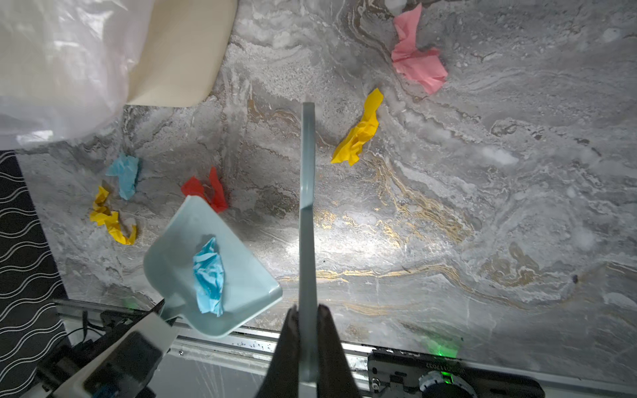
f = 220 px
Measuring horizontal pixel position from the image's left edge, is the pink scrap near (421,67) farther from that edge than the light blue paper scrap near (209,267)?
Yes
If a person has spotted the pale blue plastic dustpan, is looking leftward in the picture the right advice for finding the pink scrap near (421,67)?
No
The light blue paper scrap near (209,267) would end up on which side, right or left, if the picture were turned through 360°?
Left
